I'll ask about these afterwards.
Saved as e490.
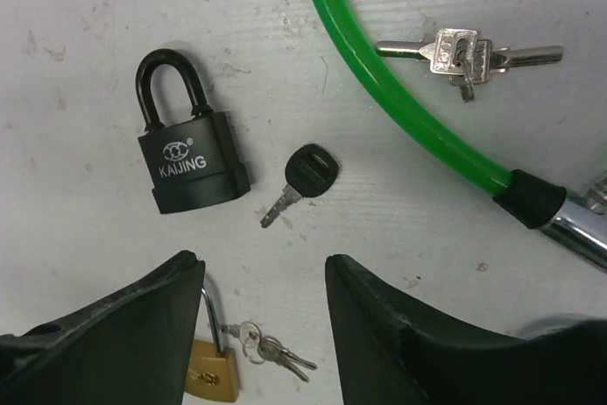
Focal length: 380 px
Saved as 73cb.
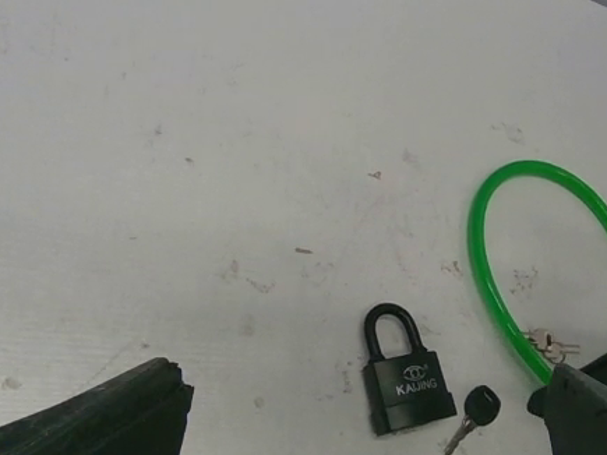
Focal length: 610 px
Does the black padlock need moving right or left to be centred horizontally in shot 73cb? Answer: Left.
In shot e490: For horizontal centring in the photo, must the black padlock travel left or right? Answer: Right.
